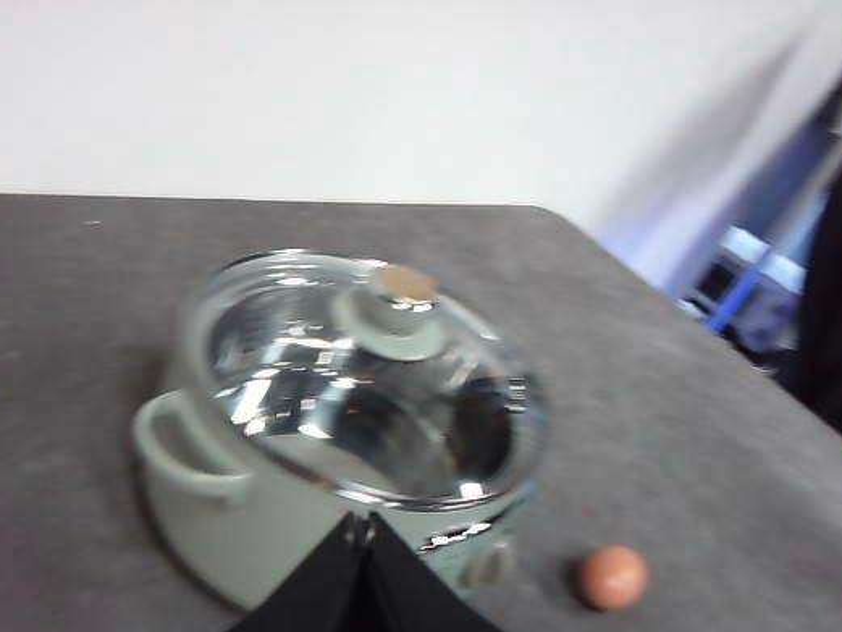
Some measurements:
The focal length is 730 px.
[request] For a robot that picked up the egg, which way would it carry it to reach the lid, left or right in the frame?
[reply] left
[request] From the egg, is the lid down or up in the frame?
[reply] up
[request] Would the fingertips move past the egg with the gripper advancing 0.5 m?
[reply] yes
